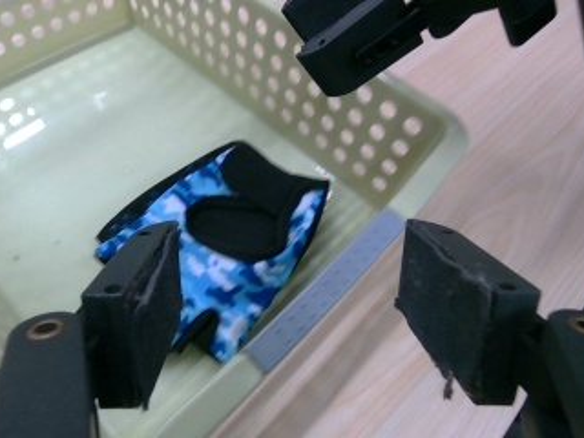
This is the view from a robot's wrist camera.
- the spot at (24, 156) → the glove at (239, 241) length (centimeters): 15.9
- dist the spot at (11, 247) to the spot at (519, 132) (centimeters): 34.8
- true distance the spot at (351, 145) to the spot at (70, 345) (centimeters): 20.4
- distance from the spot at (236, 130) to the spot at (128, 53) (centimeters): 11.5
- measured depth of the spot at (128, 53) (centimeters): 30.1
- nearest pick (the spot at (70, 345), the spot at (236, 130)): spot at (70, 345)
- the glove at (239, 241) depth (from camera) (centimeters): 20.2
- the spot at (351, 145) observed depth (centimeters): 24.0
